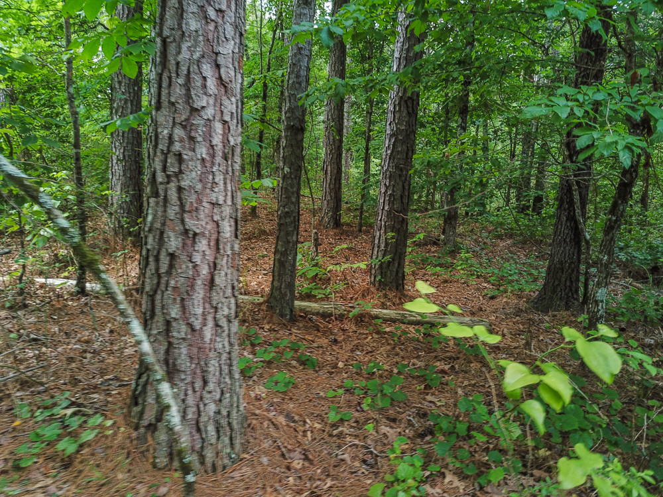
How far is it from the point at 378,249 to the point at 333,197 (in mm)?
4092

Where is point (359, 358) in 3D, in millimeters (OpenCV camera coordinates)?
(318, 1237, 3955)

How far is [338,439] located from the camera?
9.12 ft

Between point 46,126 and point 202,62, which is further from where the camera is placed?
point 46,126

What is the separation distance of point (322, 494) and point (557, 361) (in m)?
2.94

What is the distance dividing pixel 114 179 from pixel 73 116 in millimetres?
3310

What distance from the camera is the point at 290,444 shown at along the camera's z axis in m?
2.64

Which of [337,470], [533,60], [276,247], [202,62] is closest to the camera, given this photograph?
[202,62]

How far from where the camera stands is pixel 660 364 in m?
3.60

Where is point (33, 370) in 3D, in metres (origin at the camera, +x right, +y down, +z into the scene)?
(-2.32, 0.95, 2.74)

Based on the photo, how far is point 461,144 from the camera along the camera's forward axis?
4.86 meters

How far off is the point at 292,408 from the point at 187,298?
150 centimetres

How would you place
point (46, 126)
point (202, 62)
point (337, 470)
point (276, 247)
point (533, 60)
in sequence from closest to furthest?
point (202, 62) → point (337, 470) → point (533, 60) → point (276, 247) → point (46, 126)

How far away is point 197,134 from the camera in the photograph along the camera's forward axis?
205cm

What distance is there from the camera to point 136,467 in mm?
2113

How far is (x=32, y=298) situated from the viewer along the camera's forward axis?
3951 mm

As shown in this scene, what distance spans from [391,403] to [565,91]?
2.81 metres

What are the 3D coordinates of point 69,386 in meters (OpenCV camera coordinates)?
(-2.04, 1.08, 2.74)

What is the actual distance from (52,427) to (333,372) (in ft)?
7.56

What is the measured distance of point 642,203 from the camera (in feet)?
35.9

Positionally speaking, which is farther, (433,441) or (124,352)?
(124,352)

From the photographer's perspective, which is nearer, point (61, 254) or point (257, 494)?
point (257, 494)

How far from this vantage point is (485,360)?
153 inches
